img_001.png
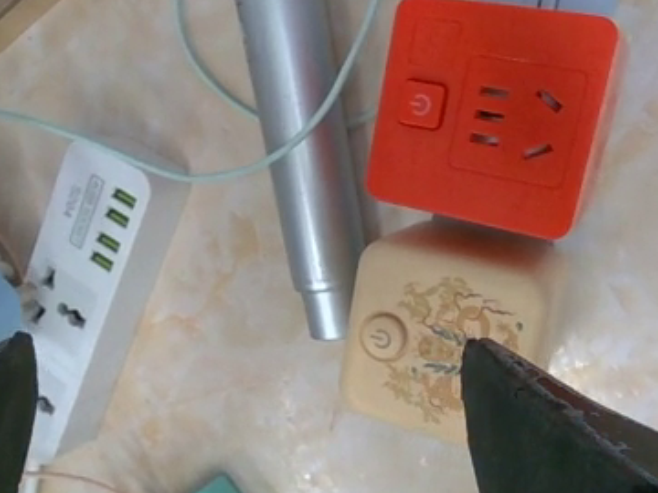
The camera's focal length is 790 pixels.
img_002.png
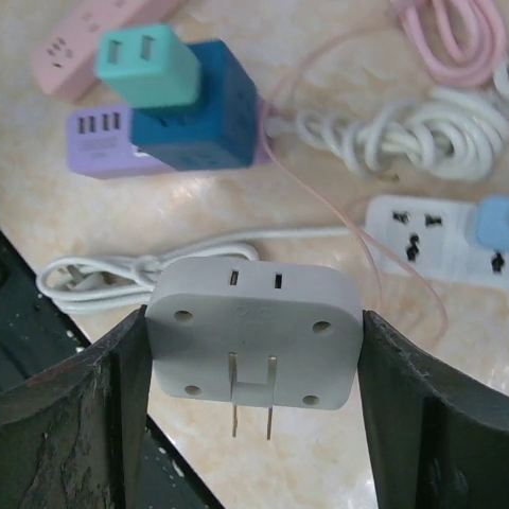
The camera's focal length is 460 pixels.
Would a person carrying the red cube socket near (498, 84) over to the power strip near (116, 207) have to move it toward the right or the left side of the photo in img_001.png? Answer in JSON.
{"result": "left"}

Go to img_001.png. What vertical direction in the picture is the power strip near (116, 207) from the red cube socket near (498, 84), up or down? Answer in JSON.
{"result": "down"}

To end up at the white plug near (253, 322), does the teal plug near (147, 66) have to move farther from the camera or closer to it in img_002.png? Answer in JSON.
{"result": "closer"}

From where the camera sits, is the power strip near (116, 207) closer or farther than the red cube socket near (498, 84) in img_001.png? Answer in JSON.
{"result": "farther"}

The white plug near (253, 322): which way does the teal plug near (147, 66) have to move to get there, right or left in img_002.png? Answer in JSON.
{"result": "right"}

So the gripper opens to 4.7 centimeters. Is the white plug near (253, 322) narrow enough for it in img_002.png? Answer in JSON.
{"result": false}

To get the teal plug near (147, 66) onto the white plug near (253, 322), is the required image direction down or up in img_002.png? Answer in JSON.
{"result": "down"}

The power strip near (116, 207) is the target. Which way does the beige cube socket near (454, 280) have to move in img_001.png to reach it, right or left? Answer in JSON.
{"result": "left"}

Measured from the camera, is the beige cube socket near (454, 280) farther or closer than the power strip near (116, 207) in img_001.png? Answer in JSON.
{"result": "closer"}

